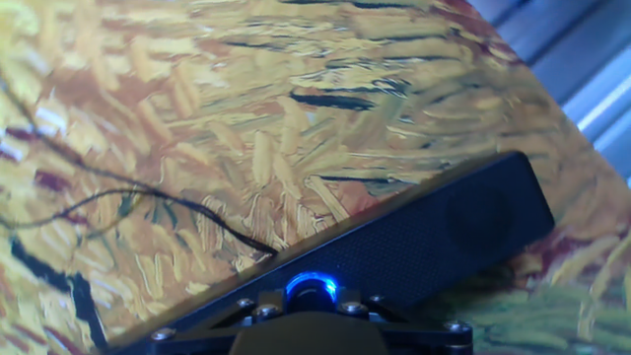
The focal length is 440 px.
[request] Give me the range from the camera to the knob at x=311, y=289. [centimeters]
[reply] 23.6 cm
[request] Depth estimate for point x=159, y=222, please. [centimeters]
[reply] 31.7 cm
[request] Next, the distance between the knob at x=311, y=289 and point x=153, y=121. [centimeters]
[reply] 17.2 cm
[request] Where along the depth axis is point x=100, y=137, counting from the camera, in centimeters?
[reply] 31.7 cm
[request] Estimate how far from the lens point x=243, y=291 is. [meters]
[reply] 0.234 m
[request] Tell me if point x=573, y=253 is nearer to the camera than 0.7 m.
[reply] Yep
